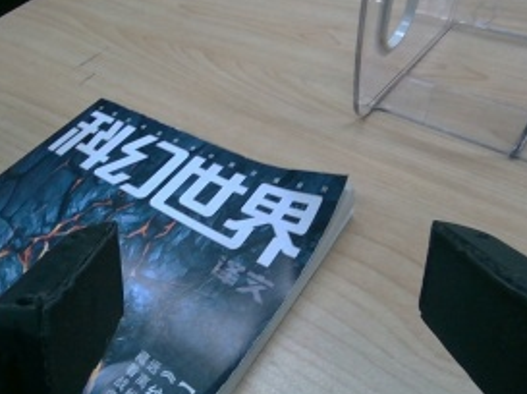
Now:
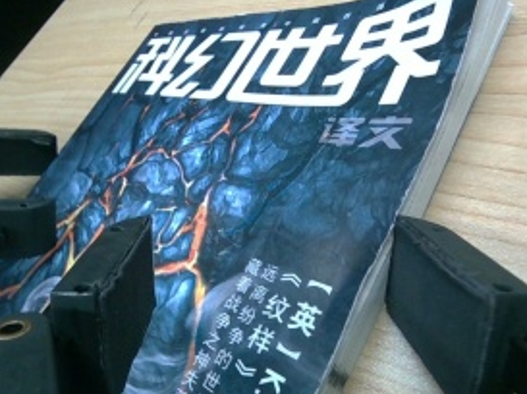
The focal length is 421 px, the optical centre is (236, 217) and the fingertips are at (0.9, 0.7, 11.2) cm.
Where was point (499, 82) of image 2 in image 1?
[330, 262]
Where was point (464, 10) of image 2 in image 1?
[321, 223]
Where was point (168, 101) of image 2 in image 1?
[100, 183]
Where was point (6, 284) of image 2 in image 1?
out of view
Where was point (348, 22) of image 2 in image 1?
[253, 179]
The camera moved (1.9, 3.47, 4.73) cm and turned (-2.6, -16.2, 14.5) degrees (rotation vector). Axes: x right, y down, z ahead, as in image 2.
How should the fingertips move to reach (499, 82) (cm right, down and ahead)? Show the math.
Match in image 1: (330, 262)
Lens distortion: small
Without the rotation = (330, 262) rotated by (2.6, 16.2, -14.5) degrees = (473, 203)
Parallax in y = 203 - 82 = 121 px
Pixels from centre = 203 - 217 = -14 px
Depth = (focal length · move down - pixels from centre · move ahead) / parallax = (421 · 3.47 - (-14) · 4.73) / 121 = (1460.87 - (-66.22)) / 121 = 1527.09 / 121 = 12.6 cm
Right of the camera = (x - centre x) · depth / focal length = (499 - 236) · 12.6 / 421 = 7.9 cm
Down from the camera = (y - centre y) · depth / focal length = (82 - 217) · 12.6 / 421 = -4.0 cm
From the fingertips = (right, down, depth) - fingertips = (7.9, -4.0, 12.6) - (0.9, 0.7, 11.2) = (7.0, -4.7, 1.4) cm
If I closed now, would that point be between the fingertips? no
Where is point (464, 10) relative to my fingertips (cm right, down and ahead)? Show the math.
Match in image 1: (321, 223)
Lens distortion: small
Without the rotation = (321, 223) rotated by (2.6, 16.2, -14.5) degrees = (451, 164)
Parallax in y = 164 - 10 = 154 px
Pixels from centre = 164 - 217 = -53 px
Depth = (focal length · move down - pixels from centre · move ahead) / parallax = (421 · 3.47 - (-53) · 4.73) / 154 = (1460.87 - (-250.69)) / 154 = 1711.56 / 154 = 11.1 cm
Right of the camera = (x - centre x) · depth / focal length = (464 - 236) · 11.1 / 421 = 6.0 cm
Down from the camera = (y - centre y) · depth / focal length = (10 - 217) · 11.1 / 421 = -5.5 cm
From the fingertips = (right, down, depth) - fingertips = (6.0, -5.5, 11.1) - (0.9, 0.7, 11.2) = (5.1, -6.2, -0.1) cm
If I closed now, would that point be between the fingertips? no
